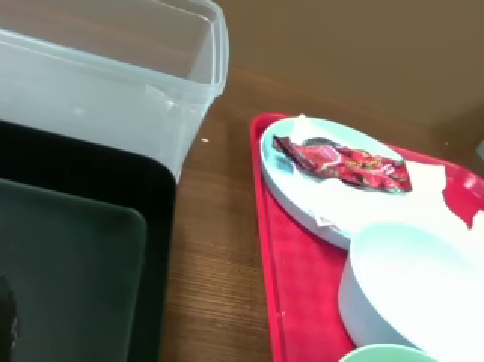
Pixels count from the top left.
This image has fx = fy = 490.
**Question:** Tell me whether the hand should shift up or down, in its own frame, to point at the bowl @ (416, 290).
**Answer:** down

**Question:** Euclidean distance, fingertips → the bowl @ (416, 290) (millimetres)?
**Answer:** 279

